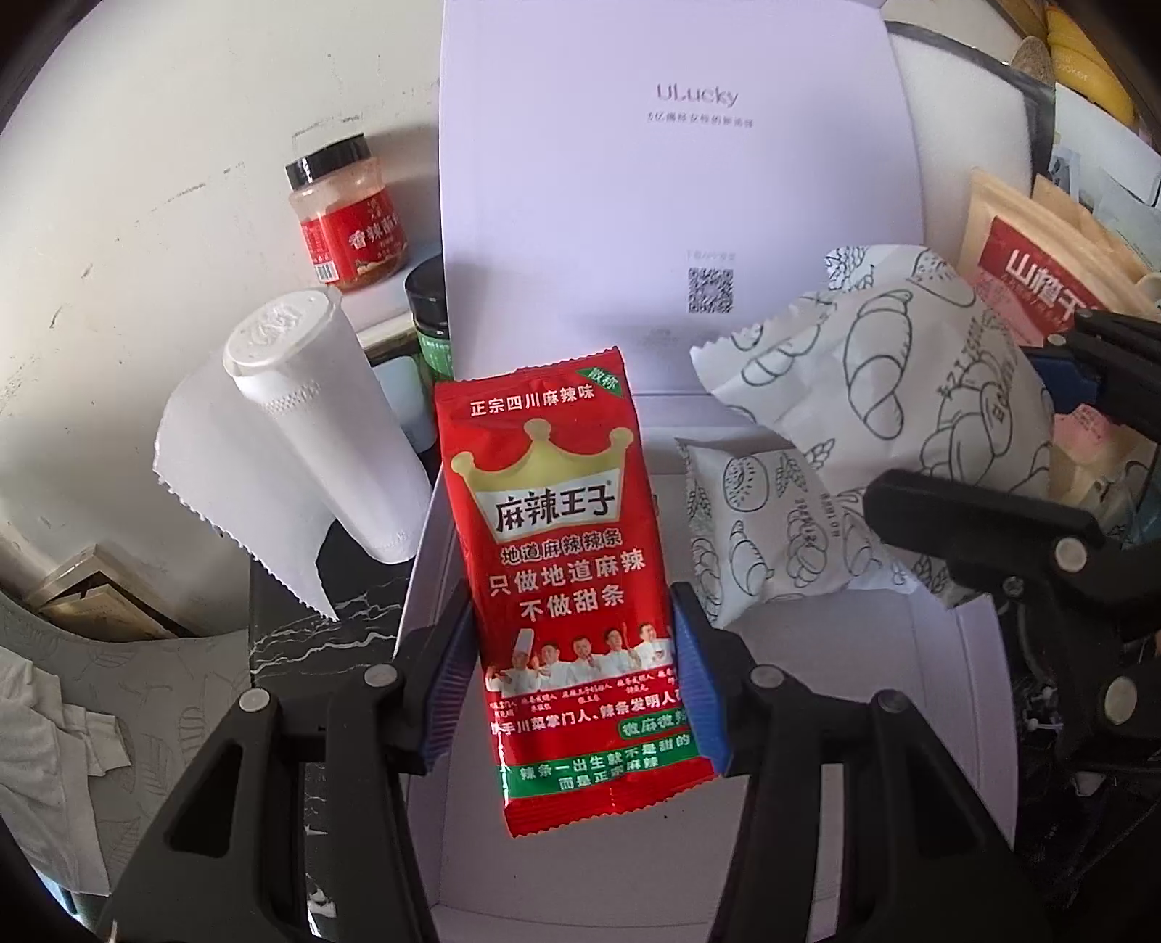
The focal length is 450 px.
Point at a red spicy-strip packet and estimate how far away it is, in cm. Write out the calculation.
Pixel: (563, 566)
Opposite edges: (475, 610), (664, 570)
Apparent span = √((664 − 475)² + (610 − 570)²) = 193 px
True span ≈ 4.9 cm
Depth = focal length × true span / apparent span = 450 × 4.9 / 193 = 11.4 cm
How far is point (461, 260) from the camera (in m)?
0.17
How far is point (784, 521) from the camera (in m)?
0.16
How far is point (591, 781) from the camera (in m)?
0.09
